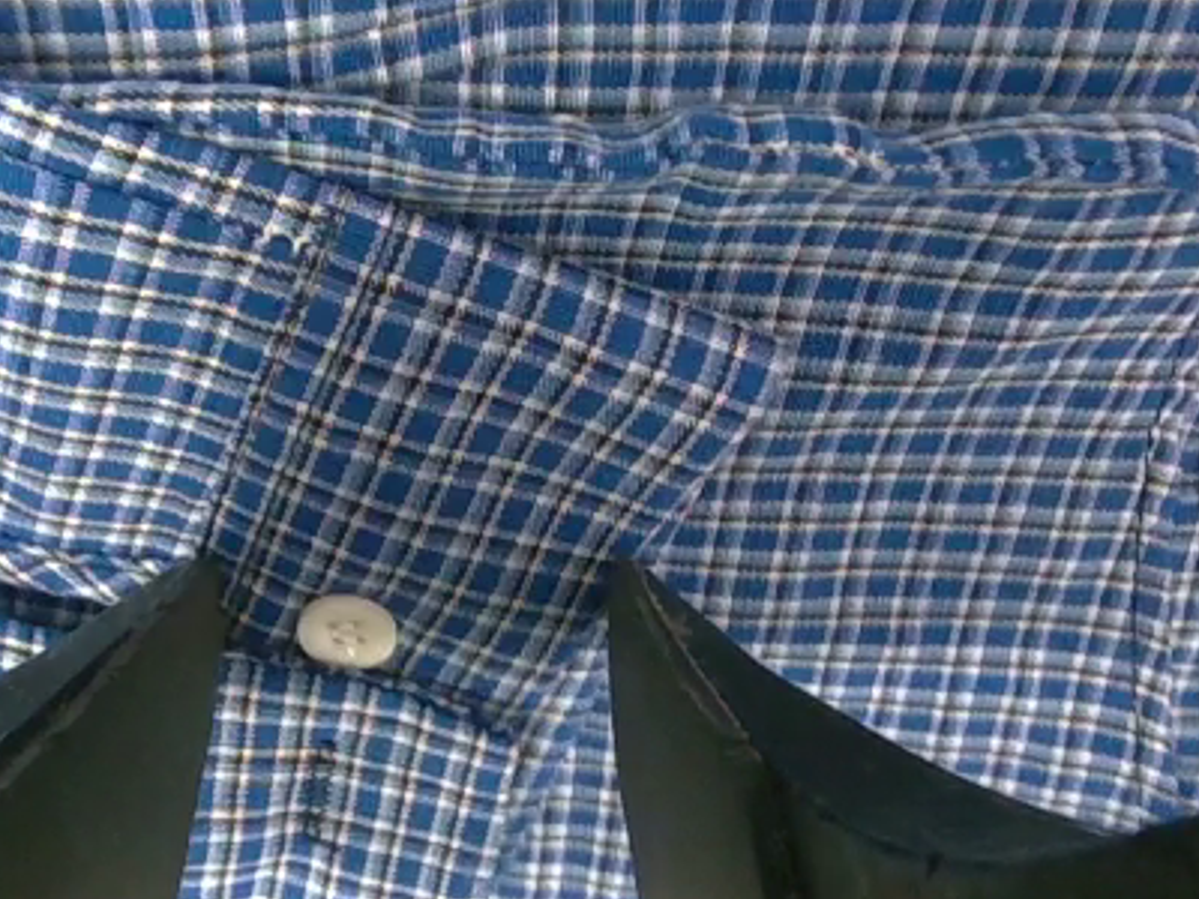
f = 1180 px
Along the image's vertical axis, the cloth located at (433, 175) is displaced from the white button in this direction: up.
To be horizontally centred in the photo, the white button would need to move right.
